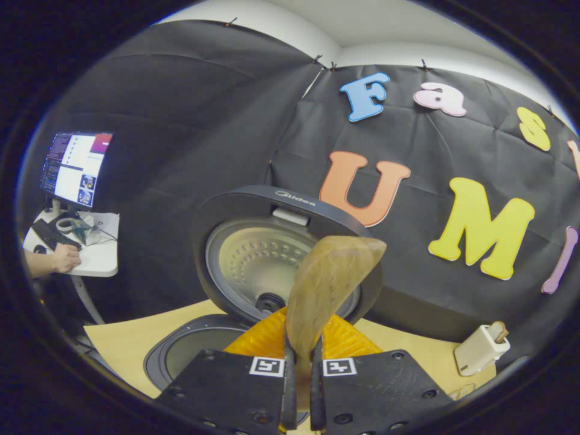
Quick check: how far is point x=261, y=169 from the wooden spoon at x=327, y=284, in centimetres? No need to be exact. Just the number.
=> 92
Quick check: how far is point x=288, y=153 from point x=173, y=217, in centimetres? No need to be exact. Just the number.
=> 65
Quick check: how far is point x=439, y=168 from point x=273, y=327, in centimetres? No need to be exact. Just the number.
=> 71
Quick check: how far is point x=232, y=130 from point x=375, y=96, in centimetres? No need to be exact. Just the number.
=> 67
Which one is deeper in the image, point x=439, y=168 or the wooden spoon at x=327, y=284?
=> point x=439, y=168
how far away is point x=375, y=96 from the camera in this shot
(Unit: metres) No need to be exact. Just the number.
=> 0.69
